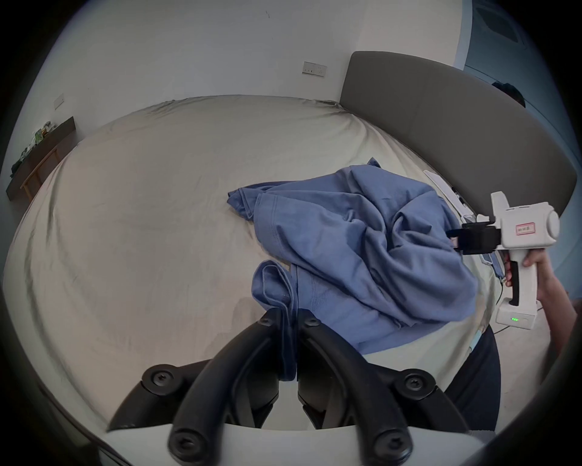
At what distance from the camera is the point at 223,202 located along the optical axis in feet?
0.780

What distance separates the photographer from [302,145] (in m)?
0.401

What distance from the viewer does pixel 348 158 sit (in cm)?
39.9

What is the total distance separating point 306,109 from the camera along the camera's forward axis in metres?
0.733

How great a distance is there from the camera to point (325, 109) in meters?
0.822

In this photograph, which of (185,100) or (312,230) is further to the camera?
(185,100)

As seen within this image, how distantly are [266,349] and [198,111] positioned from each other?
2.837 ft

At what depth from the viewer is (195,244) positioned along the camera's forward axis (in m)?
0.189

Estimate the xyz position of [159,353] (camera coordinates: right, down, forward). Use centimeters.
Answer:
(-12.5, 11.4, 10.6)

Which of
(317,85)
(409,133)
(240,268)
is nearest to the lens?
(240,268)

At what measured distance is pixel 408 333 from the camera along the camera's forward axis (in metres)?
0.142

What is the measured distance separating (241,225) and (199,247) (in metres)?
0.061

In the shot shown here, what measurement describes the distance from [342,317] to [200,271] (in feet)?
0.504

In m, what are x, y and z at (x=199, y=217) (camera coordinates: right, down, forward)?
(-0.125, -0.023, 0.214)

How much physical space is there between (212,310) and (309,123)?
0.656 meters

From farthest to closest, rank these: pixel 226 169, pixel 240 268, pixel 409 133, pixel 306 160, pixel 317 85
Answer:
pixel 317 85 > pixel 409 133 > pixel 306 160 > pixel 226 169 > pixel 240 268

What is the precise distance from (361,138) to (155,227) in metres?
0.670

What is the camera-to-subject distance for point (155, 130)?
0.404m

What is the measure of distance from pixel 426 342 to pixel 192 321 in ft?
0.862

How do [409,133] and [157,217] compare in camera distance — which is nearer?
[157,217]

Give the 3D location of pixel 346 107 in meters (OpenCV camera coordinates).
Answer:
(0.408, -0.925, 1.007)

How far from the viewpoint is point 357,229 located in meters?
0.191
